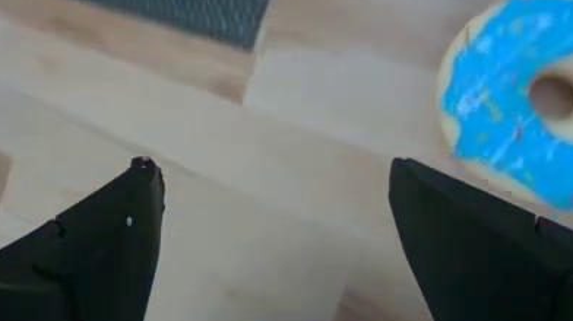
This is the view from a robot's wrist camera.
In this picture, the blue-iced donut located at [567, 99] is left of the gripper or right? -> right
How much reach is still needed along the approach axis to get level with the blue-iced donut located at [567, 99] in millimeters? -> 77
